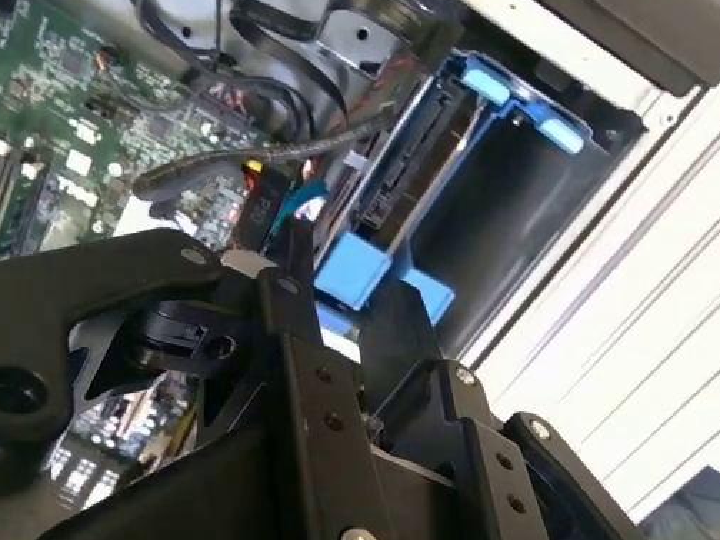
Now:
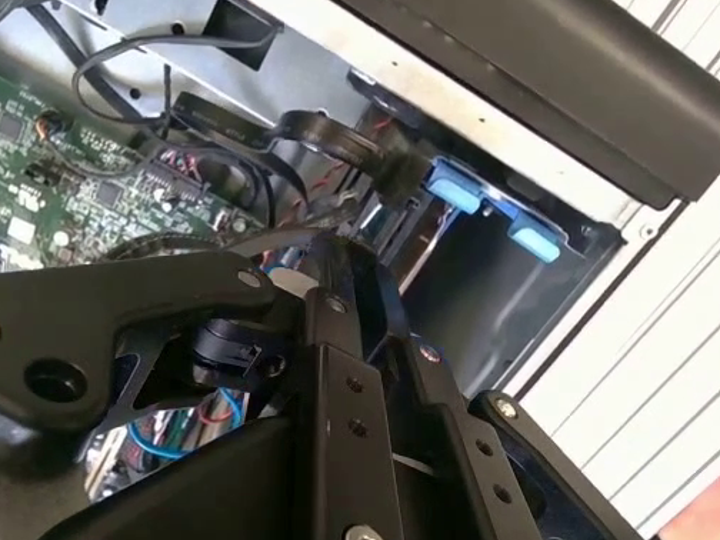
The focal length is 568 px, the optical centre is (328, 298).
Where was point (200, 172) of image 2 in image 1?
[246, 105]
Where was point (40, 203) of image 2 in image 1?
[97, 137]
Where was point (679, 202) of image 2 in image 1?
[698, 88]
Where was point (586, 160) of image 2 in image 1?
[609, 47]
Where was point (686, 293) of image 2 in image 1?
[717, 238]
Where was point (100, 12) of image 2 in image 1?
out of view
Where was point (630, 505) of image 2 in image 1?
[656, 456]
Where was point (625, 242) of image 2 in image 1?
[645, 129]
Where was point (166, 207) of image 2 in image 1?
[213, 141]
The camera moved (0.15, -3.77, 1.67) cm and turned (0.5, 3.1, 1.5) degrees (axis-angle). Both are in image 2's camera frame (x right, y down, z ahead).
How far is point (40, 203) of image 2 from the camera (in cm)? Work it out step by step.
In image 1: (97, 137)
Lens distortion: small
Without the rotation = (97, 137) rotated by (-0.5, -3.1, -1.5) degrees = (57, 145)
Shift in y = 145 − 203 = -58 px
Pixels from centre = 145 − 298 = -153 px
Depth = (focal length × move down − pixels from centre × move ahead) / shift = (568 × (-3.77) − (-153) × 1.67) / (-58) = (-2141.36 − (-255.51)) / (-58) = -1885.85 / (-58) = 32.5 cm
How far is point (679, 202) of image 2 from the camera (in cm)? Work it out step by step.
In image 1: (698, 88)
Lens distortion: small
Without the rotation = (698, 88) rotated by (-0.5, -3.1, -1.5) degrees = (649, 91)
Shift in y = 91 − 202 = -111 px
Pixels from centre = 91 − 298 = -207 px
Depth = (focal length × move down − pixels from centre × move ahead) / shift = (568 × (-3.77) − (-207) × 1.67) / (-111) = (-2141.36 − (-345.69)) / (-111) = -1795.67 / (-111) = 16.2 cm
